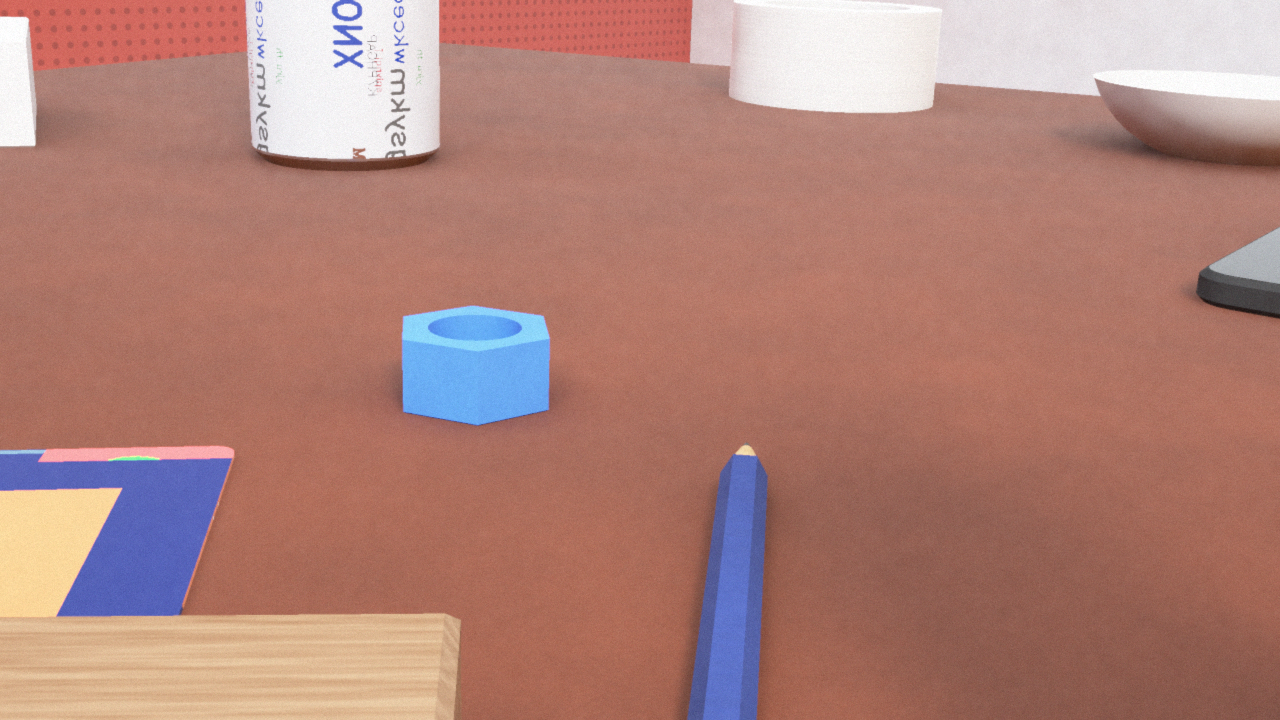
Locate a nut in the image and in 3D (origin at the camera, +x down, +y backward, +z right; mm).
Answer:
[475, 367], at (1, -239, -28)

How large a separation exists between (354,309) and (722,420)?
0.102 meters

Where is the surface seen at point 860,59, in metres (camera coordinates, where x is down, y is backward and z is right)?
(-0.146, -0.678, 0.107)

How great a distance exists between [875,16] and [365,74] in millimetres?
299

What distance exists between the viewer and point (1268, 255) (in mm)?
362

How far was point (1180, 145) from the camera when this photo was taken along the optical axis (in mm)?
563

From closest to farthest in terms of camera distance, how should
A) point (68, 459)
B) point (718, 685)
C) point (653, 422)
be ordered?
point (718, 685), point (68, 459), point (653, 422)

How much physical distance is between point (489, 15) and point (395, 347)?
3.753 m

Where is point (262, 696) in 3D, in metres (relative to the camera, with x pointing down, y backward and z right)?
(0.028, -0.115, -0.031)

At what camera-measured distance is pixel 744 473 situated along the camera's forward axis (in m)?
0.208

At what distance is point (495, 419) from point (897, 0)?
4.026 m

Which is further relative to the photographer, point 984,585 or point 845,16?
point 845,16

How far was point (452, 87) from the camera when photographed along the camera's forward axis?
0.726m

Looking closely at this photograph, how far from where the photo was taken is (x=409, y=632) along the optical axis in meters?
0.126

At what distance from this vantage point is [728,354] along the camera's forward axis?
0.289 meters

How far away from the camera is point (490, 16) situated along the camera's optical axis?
3.899 meters

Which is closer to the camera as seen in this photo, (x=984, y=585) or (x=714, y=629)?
(x=714, y=629)

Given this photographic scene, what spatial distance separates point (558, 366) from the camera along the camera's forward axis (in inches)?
10.90
